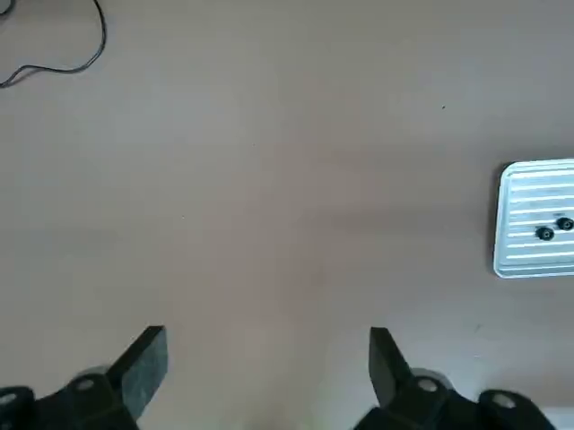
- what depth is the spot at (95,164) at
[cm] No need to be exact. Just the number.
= 56
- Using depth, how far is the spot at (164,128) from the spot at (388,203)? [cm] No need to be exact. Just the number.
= 38
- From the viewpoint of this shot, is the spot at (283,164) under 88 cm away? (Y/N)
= Y
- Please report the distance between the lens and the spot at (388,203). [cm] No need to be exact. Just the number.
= 57
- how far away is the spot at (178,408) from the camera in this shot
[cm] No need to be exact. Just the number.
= 68
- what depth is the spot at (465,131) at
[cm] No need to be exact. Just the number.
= 55
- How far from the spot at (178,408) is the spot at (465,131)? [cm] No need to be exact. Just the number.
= 72
